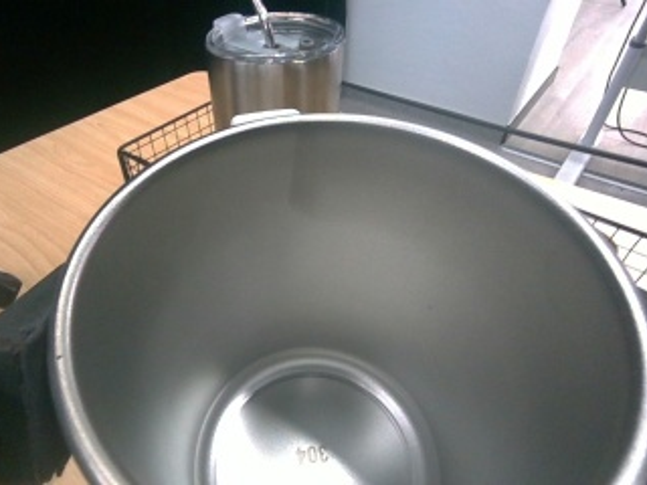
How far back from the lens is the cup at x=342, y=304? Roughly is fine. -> Around 11 cm.
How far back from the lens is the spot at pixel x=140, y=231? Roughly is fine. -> Around 8 cm.
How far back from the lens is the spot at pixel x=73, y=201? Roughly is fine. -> Around 41 cm.
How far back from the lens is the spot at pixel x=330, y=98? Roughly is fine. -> Around 28 cm.
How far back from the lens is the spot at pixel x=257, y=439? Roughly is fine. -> Around 10 cm.
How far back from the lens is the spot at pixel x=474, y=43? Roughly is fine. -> Around 169 cm.
